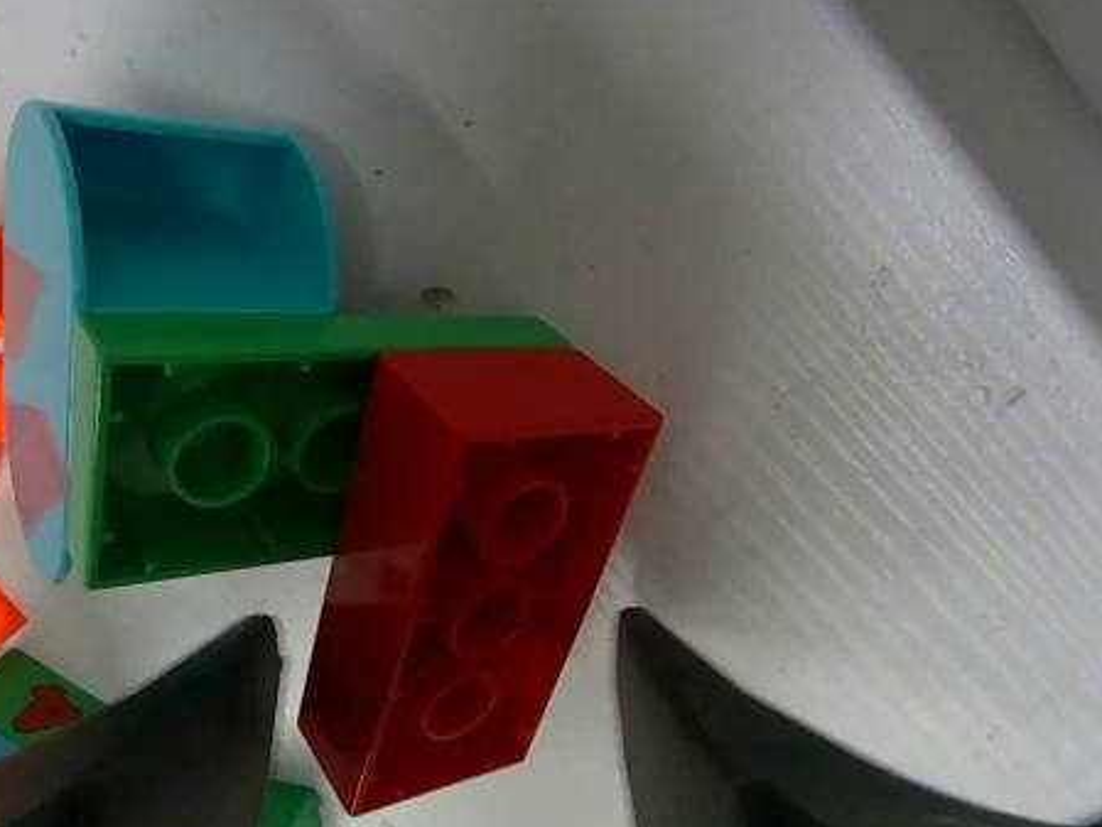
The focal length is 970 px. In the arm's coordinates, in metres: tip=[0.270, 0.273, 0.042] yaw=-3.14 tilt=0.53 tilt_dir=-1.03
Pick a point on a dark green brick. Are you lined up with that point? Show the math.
Dark green brick: pixel (219, 477)
Spot straight below the gripper: (447, 633)
Offset right in the image ≈ -0.019 m
Offset up in the image ≈ 0.034 m
Image right, in the arm's axes = (cos(yaw), sin(yaw)) = (cos(-3.14), sin(-3.14)) = (-1.000, -0.002)
Image up, in the arm's axes = (-sin(yaw), cos(yaw)) = (0.002, -1.000)
Move = offset right × image right + offset up × image up = -0.019 × (-1.000, -0.002) + 0.034 × (0.002, -1.000) = (0.019, -0.034) m
New position = tip + move = (0.270, 0.273) + (0.019, -0.034) = (0.289, 0.239) m
Length of the move = √(0.019² + (-0.034)²) = 0.039 m
Lined up (within 0.02 m)? 0.039 ≥ 0.02, so no
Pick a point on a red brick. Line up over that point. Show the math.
Red brick: pixel (477, 575)
Spot straight below the gripper: (447, 633)
Offset right in the image ≈ 0.011 m
Offset up in the image ≈ 0.022 m
Image right, in the arm's axes = (cos(yaw), sin(yaw)) = (cos(-3.14), sin(-3.14)) = (-1.000, -0.002)
Image up, in the arm's axes = (-sin(yaw), cos(yaw)) = (0.002, -1.000)
Move = offset right × image right + offset up × image up = 0.011 × (-1.000, -0.002) + 0.022 × (0.002, -1.000) = (-0.011, -0.022) m
New position = tip + move = (0.270, 0.273) + (-0.011, -0.022) = (0.259, 0.251) m
Length of the move = √((-0.011)² + (-0.022)²) = 0.025 m
Lined up already (within 0.02 m)? 0.025 ≥ 0.02, so no
